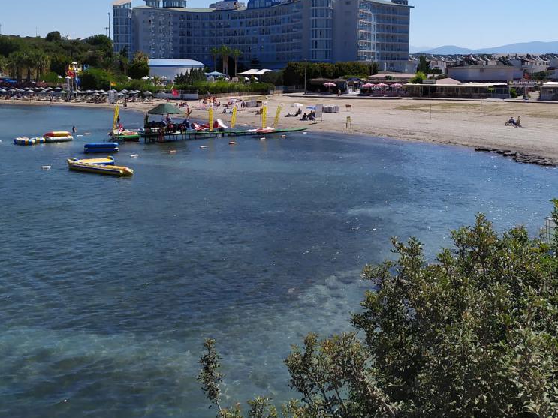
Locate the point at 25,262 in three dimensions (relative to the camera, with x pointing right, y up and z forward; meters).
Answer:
(-9.53, -2.00, 25.44)

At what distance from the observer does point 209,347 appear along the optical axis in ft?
30.8

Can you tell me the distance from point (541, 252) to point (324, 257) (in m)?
17.5

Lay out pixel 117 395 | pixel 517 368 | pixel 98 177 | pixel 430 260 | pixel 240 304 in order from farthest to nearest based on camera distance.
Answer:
pixel 98 177 > pixel 430 260 > pixel 240 304 > pixel 117 395 > pixel 517 368

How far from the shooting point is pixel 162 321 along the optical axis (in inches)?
781

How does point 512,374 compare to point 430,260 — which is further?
point 430,260

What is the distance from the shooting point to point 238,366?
1690cm

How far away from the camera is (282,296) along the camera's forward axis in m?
22.1

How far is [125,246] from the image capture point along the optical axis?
28.2 metres

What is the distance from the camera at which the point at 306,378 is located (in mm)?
9207

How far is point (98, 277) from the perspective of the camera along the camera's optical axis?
23.9 m

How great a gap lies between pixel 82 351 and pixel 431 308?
42.2 feet

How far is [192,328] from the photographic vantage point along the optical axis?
19.4 meters

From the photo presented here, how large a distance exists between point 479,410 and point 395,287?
6.09 feet

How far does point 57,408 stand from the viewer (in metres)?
14.9

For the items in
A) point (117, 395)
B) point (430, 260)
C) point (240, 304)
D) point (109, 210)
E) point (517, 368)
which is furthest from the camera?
point (109, 210)

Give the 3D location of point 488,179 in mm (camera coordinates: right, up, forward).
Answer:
(13345, 1878, 44621)

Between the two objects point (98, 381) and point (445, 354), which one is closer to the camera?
point (445, 354)

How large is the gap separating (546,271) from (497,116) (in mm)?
73983

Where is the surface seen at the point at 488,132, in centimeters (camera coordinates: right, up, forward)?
(2005, 736, 6698)

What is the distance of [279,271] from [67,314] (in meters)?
7.94

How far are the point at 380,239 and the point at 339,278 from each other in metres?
6.01

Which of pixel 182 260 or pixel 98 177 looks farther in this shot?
pixel 98 177
